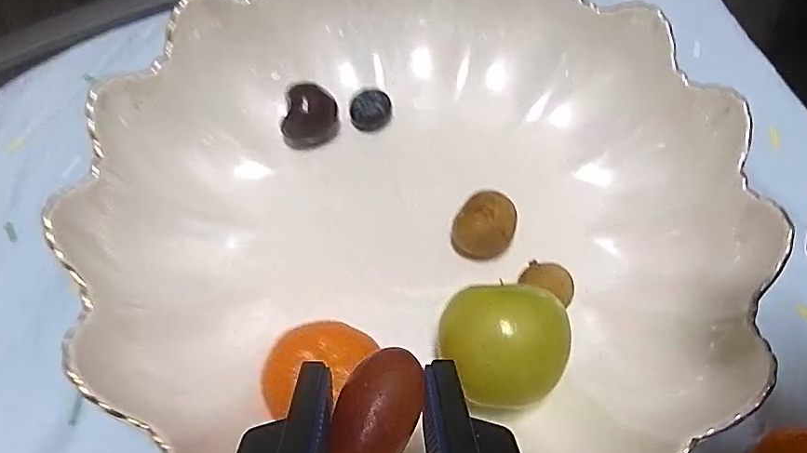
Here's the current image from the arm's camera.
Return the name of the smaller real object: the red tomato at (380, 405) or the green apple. red tomato
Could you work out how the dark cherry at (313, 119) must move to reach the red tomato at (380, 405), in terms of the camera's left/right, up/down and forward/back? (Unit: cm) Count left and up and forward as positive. (-3.1, -8.8, -15.8)
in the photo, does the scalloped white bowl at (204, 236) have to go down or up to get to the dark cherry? up
